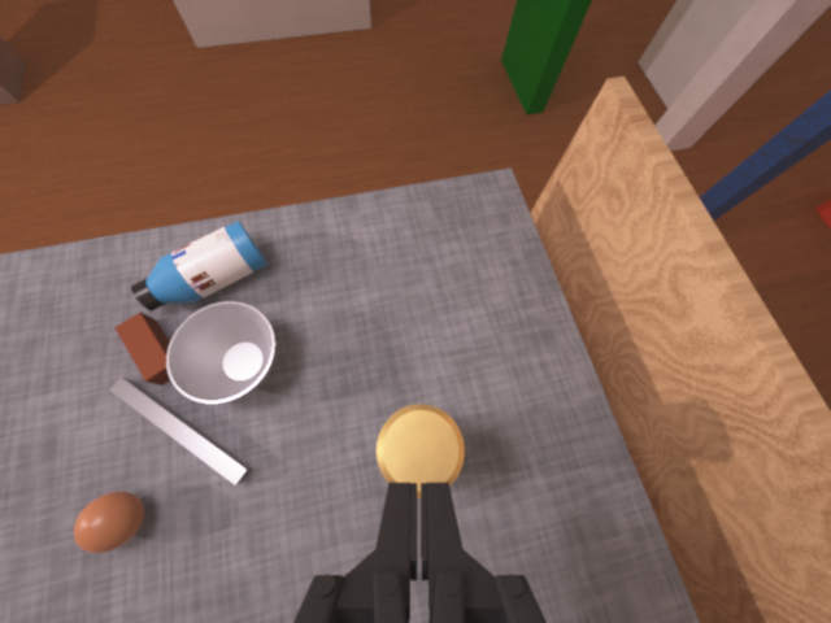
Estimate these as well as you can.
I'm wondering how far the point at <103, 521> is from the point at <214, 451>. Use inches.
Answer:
3.3
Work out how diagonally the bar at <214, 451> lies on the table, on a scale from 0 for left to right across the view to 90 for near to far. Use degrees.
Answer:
32
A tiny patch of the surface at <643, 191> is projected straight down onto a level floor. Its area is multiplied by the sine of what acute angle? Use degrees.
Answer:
0
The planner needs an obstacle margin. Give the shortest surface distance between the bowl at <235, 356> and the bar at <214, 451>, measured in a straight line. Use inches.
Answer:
1.3
